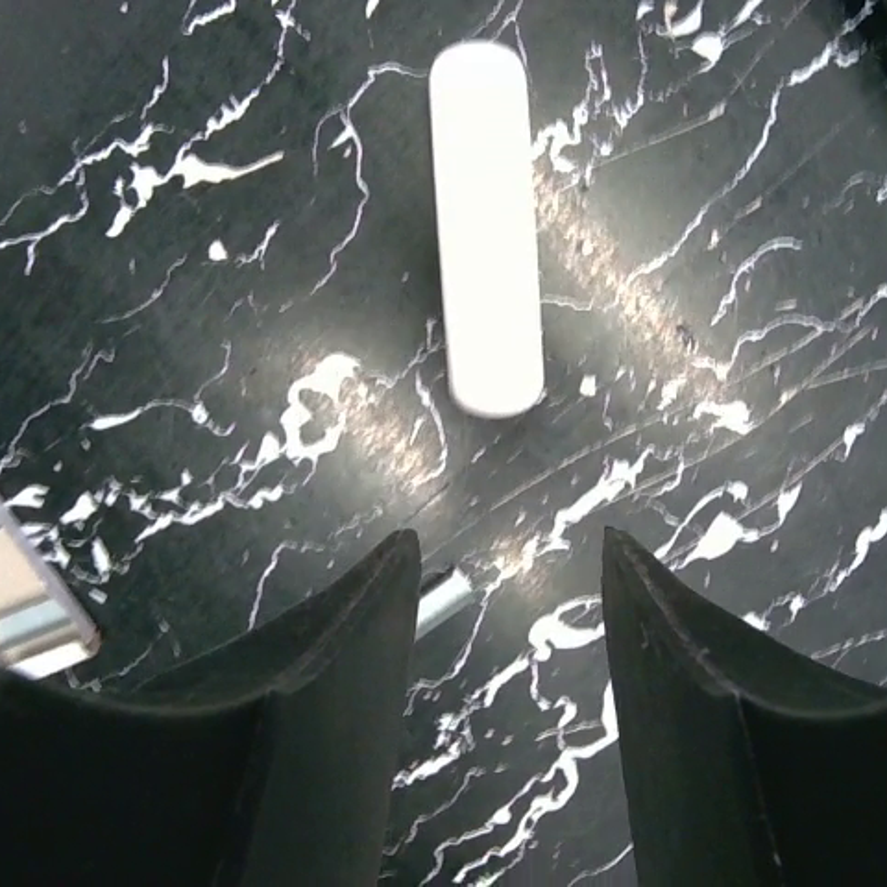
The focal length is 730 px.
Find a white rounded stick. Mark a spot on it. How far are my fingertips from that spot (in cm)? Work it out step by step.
Where the fingertips would meet: at (509, 547), depth: about 14.9 cm
White rounded stick: at (475, 78), depth: about 19.8 cm
Ahead = object depth - fingertip depth = 19.8 - 14.9 = 4.9 cm
Right of the fingertips: about -1.0 cm
Down from the fingertips: about -12.2 cm
Straight-line distance = sqrt(ahead^2 + right^2 + down^2) = sqrt(4.9^2 + (-1.0)^2 + (-12.2)^2) = 13.2 cm
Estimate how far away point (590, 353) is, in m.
0.261
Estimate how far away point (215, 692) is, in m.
0.068
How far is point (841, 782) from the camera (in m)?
0.045
